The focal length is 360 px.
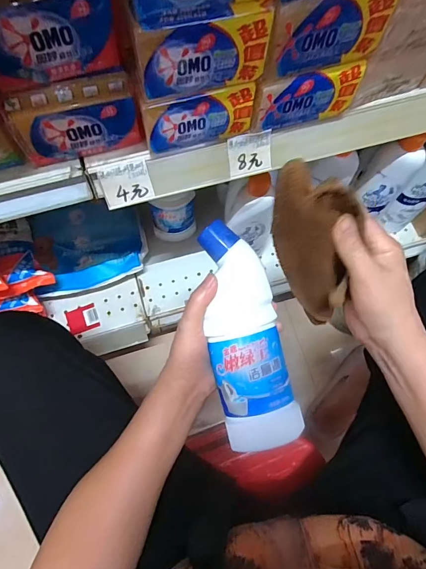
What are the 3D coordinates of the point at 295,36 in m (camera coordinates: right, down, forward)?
(0.069, -0.206, 0.317)

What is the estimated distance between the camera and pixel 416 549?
12.03 inches

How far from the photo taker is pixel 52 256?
0.642 m

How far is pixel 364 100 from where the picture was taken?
0.413 metres

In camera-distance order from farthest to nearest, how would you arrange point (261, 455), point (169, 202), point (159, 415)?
point (169, 202) > point (261, 455) > point (159, 415)

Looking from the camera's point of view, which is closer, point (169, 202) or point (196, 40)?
point (196, 40)

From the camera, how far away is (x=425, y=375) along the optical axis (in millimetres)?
308

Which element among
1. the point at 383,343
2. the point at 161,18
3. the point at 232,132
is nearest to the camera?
the point at 161,18

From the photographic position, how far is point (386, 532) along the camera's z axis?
1.027 ft

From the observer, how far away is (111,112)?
34.2 cm

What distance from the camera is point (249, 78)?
33.6 centimetres

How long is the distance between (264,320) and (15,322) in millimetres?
283

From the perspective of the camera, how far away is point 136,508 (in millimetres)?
320

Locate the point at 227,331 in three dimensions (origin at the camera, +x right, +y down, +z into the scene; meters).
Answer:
(0.015, 0.050, 0.376)

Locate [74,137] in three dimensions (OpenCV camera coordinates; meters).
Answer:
(-0.134, -0.141, 0.358)

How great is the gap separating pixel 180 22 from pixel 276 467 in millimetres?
533

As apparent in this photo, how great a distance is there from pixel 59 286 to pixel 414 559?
0.597 metres

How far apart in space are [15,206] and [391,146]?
1.618ft

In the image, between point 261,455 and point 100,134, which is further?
point 261,455

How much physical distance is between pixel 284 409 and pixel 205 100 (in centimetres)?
31.2

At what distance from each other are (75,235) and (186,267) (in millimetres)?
209

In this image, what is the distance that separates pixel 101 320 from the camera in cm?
66.1
